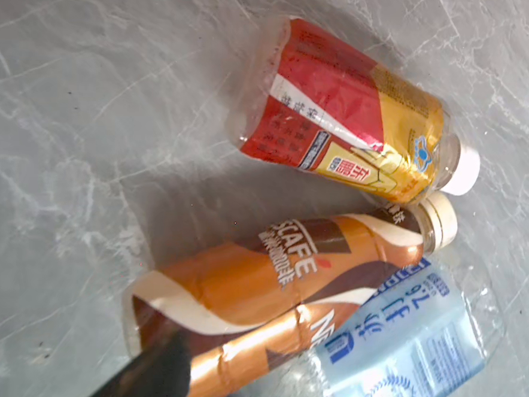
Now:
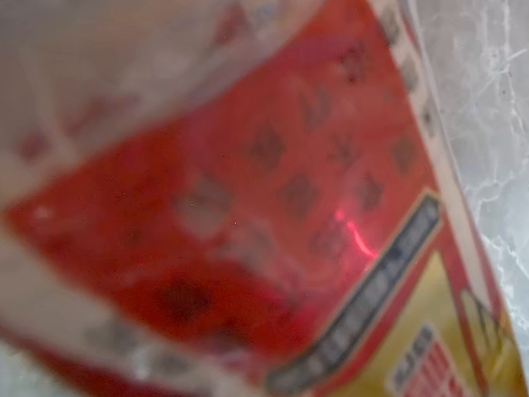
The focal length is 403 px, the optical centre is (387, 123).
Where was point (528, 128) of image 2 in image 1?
[490, 11]
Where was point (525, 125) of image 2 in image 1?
[488, 10]
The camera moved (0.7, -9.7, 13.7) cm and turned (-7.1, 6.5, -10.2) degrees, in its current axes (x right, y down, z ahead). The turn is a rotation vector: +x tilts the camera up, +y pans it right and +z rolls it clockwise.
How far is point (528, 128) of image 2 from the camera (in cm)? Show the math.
In image 1: (490, 11)
Lens distortion: small, but non-square pixels can throw off triangulation
Depth ~ 13.8 cm
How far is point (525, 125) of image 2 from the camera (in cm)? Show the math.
In image 1: (488, 10)
Lens distortion: small, but non-square pixels can throw off triangulation
Depth ~ 13.7 cm
